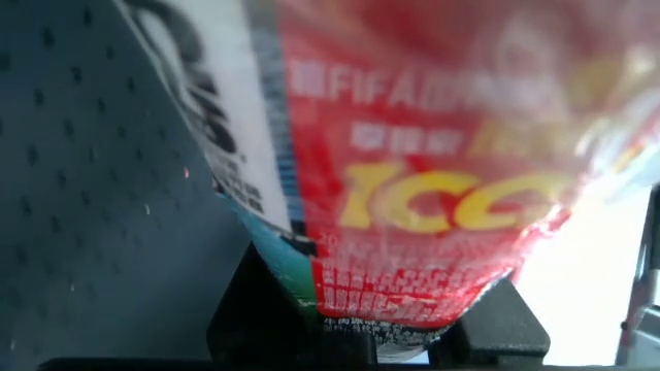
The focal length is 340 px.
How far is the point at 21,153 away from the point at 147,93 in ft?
0.285

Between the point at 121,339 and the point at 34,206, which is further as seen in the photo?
the point at 121,339

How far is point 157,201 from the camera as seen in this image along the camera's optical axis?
300 mm

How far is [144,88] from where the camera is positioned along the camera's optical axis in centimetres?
24.5

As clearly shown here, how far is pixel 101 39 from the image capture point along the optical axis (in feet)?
0.681

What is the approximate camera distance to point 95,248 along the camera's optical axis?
26.6cm

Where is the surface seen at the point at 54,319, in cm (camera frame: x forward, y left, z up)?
(25.9, 21.6, -10.3)

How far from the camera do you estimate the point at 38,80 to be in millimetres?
189

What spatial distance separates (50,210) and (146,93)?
10.4 centimetres

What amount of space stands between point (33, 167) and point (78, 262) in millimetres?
90

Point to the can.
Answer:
(413,155)

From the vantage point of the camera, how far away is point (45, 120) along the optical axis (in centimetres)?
20.0

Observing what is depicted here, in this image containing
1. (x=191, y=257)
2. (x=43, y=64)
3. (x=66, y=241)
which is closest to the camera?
(x=43, y=64)

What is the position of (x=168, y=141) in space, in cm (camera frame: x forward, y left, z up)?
(28.4, 13.7, 4.0)

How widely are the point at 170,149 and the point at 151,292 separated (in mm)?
129

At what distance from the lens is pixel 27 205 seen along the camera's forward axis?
0.211 meters

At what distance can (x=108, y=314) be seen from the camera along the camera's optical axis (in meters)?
0.294

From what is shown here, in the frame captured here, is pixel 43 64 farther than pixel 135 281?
No
